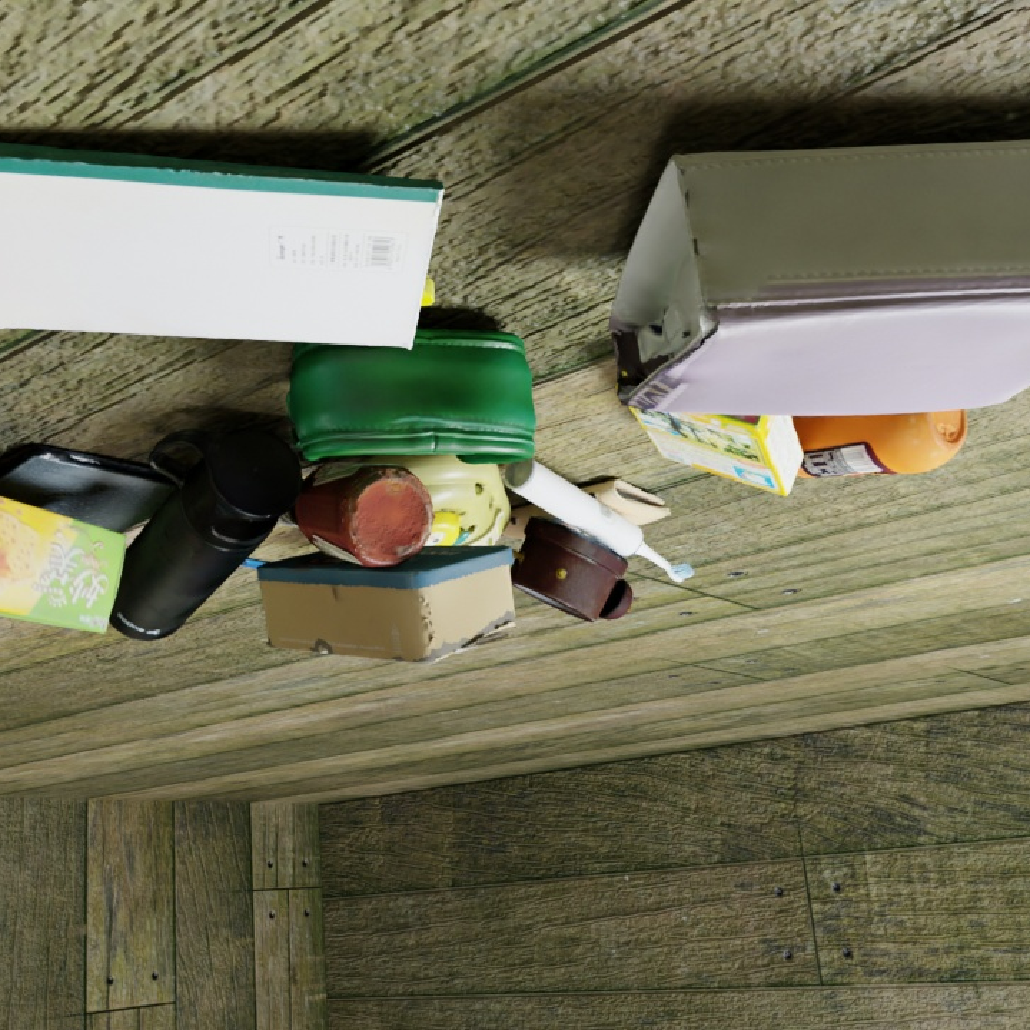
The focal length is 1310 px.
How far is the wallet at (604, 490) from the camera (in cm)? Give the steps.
Edge pixels: (512, 507), (667, 501)
Physical size across the line of sight ≈ 12.2 cm
Size in pixels = √((667 - 512)² + (507 - 501)²) = 155 px
Depth = focal length × physical size / size in pixels = 1310 × 12.2 / 155 = 103.1 cm
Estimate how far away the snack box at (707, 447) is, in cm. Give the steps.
Edge pixels: (654, 446), (803, 454)
Physical size across the line of sight ≈ 8.8 cm
Size in pixels = √((803 - 654)² + (454 - 446)²) = 149 px
Depth = focal length × physical size / size in pixels = 1310 × 8.8 / 149 = 77.4 cm
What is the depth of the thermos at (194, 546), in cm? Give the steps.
Edge pixels: (214, 430), (160, 639)
Physical size across the line of sight ≈ 14.5 cm
Size in pixels = √((214 - 160)² + (639 - 430)²) = 216 px
Depth = focal length × physical size / size in pixels = 1310 × 14.5 / 216 = 87.9 cm
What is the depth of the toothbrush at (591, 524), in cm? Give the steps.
Edge pixels: (508, 466), (686, 579)
Physical size across the line of sight ≈ 15.8 cm
Size in pixels = √((686 - 508)² + (579 - 466)²) = 211 px
Depth = focal length × physical size / size in pixels = 1310 × 15.8 / 211 = 98.1 cm
